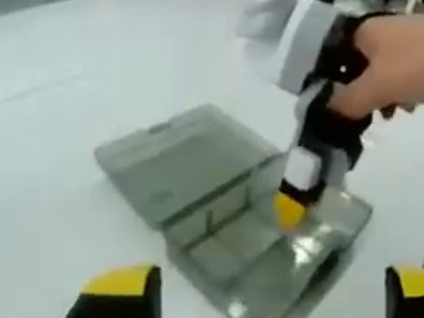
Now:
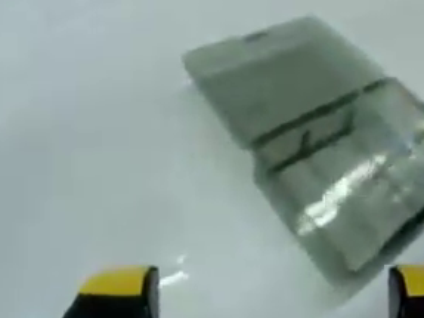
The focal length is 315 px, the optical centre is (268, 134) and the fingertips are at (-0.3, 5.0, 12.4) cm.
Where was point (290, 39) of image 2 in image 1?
[190, 127]
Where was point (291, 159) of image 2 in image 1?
[200, 237]
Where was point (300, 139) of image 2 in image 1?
[205, 219]
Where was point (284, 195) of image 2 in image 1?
[197, 269]
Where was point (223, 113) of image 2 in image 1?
[134, 201]
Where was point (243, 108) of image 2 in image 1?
[151, 195]
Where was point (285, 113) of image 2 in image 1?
[190, 195]
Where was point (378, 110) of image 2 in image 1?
[274, 182]
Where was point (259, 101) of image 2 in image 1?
[165, 187]
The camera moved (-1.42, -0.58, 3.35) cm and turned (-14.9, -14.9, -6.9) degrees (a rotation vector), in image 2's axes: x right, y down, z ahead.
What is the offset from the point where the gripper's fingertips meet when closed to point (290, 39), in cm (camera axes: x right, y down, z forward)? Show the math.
In image 1: (190, 127)
Lens distortion: too large to triangulate
Depth by eye: about 33.0 cm
Right of the camera: about 2.4 cm
Down from the camera: about -10.4 cm
Offset = (right, down, depth) - fingertips = (2.4, -10.4, 33.0) - (-0.3, 5.0, 12.4) = (2.7, -15.4, 20.6) cm
Between the fingers? no
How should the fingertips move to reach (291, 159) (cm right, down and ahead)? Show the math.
In image 1: (200, 237)
Lens distortion: too large to triangulate
Depth by eye: about 26.3 cm
Right of the camera = (x - centre x) * depth / focal length = (291 - 268) * 26.3 / 315 = 1.9 cm
Down from the camera = (y - centre y) * depth / focal length = (159 - 134) * 26.3 / 315 = 2.1 cm
Offset = (right, down, depth) - fingertips = (1.9, 2.1, 26.3) - (-0.3, 5.0, 12.4) = (2.2, -2.9, 13.9) cm
Between the fingers? no
